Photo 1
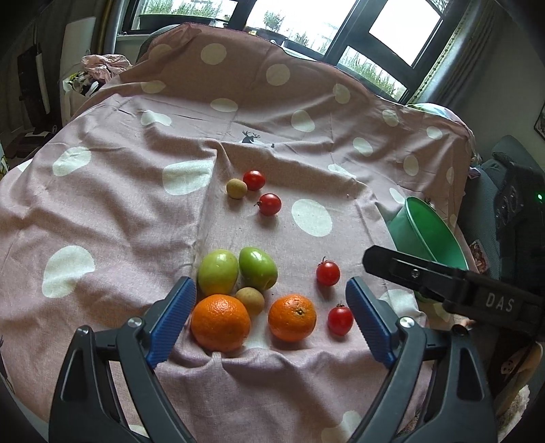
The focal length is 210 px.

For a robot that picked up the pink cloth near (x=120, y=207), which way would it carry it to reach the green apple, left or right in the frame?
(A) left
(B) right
B
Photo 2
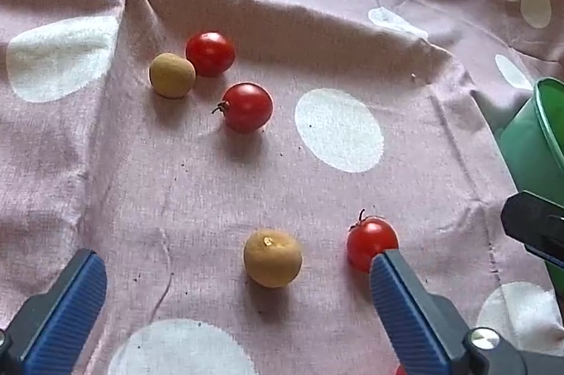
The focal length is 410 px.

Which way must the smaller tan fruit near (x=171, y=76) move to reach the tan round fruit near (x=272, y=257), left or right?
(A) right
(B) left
A
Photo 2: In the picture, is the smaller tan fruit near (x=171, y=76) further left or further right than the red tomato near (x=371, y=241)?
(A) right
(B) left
B
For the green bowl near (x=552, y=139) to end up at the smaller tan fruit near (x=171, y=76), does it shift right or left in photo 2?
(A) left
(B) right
A
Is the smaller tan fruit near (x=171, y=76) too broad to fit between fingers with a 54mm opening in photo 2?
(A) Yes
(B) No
B
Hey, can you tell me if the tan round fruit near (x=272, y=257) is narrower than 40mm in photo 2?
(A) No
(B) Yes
B
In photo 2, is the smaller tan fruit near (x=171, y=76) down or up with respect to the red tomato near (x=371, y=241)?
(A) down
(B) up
B
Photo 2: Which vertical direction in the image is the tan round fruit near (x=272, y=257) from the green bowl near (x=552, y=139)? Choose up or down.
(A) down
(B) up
A
